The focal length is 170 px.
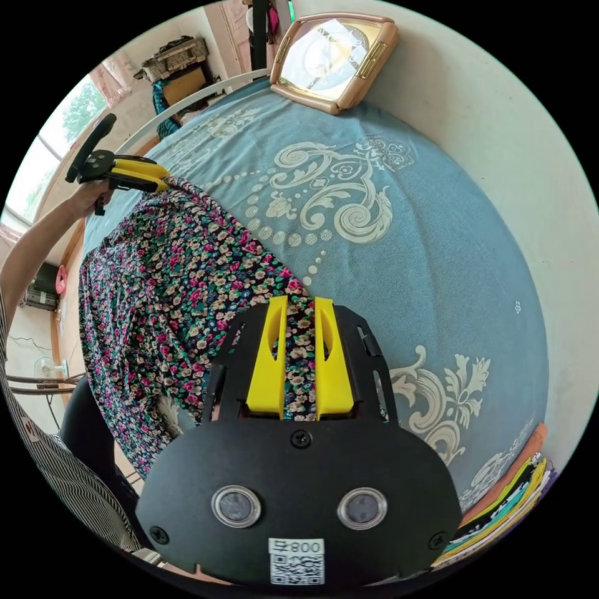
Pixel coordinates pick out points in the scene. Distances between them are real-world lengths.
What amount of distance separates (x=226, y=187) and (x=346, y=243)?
0.237 meters

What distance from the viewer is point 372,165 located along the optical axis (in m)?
0.245

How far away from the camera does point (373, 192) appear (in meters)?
0.236

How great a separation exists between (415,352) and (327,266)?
16.4cm

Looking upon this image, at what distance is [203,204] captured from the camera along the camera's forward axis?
0.798 feet

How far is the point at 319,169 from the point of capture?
25.0 centimetres

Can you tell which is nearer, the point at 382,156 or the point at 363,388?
the point at 363,388

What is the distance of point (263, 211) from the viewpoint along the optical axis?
9.62 inches

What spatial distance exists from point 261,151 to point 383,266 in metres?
0.329

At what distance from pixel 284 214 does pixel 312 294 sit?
13.0 centimetres

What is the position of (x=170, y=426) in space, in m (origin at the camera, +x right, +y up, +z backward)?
(-0.219, -0.203, -0.201)

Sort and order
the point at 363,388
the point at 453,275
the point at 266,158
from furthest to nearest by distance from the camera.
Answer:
the point at 266,158 → the point at 453,275 → the point at 363,388

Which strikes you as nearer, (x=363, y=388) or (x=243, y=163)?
(x=363, y=388)

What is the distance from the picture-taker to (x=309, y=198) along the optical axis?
24.2cm

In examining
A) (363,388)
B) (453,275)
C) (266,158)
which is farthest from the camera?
(266,158)

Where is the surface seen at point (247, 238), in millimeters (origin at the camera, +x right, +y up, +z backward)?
(-76, 94, -229)

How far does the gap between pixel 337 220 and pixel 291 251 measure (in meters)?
0.082

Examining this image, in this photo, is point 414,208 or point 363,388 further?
point 414,208

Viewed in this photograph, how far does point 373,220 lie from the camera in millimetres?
228

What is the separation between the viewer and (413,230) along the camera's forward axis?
22.1 cm

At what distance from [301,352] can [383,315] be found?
11.4 centimetres

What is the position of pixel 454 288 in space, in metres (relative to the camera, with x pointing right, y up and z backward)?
(0.232, 0.026, -0.204)

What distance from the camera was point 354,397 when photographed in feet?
0.203
